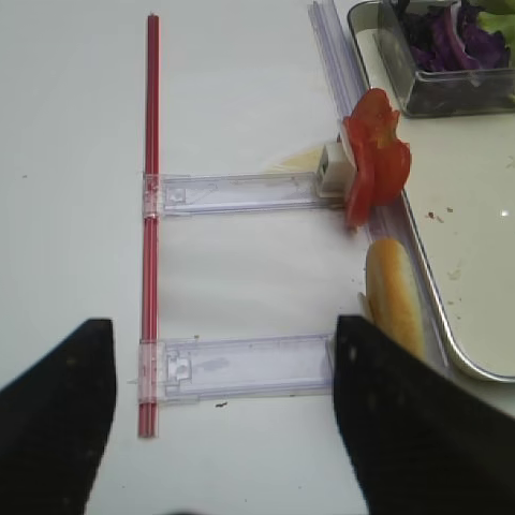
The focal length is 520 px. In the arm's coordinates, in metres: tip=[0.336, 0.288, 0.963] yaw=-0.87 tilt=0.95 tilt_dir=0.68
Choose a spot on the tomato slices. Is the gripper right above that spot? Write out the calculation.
Tomato slices: at (374, 159)
Going straight down, the gripper lands at: (214, 486)
Gap right in the picture ≈ 0.111 m
Gap up in the picture ≈ 0.197 m
Picture right, in the arm's axes = (cos(yaw), sin(yaw)) = (cos(-0.87), sin(-0.87)) = (0.645, -0.764)
Picture up, in the arm's axes = (-sin(yaw), cos(yaw)) = (0.764, 0.645)
Move = gap right × picture right + gap up × picture up = 0.111 × (0.645, -0.764) + 0.197 × (0.764, 0.645) = (0.222, 0.042) m
Target = tip + move = (0.336, 0.288) + (0.222, 0.042) = (0.558, 0.330) m
Distance to move = √(0.222² + 0.042²) = 0.226 m
Lined up (within 0.02 m)? 0.226 ≥ 0.02, so no
